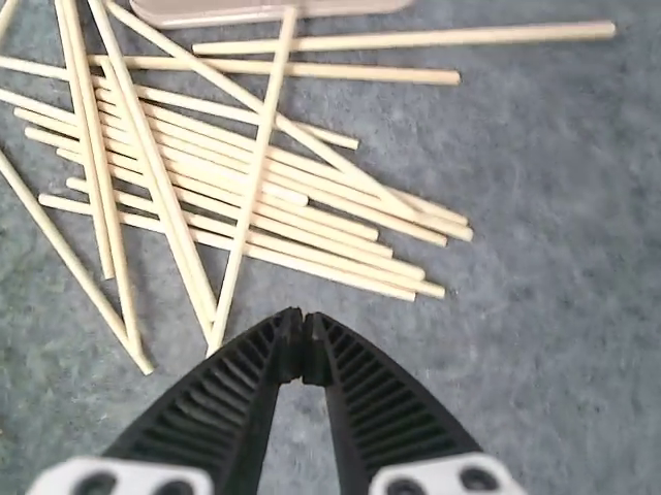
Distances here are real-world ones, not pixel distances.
how far the point at (214, 199) from the point at (425, 322)
Somewhere around 4.6 inches.
If I'm looking through this camera, how far away is the point at (425, 322)?
The depth is 8.7 inches.
Give me the direct distance from the point at (611, 46) to the point at (494, 47).
Approximately 2.1 inches.
Report the depth value at the point at (418, 239).
8.7 inches, roughly.
how far apart the point at (418, 239) and the point at (324, 375)
That's roughly 4.7 inches.
What is the range offset of the point at (494, 47) behind the point at (324, 375)?
Around 4.0 inches, I think.
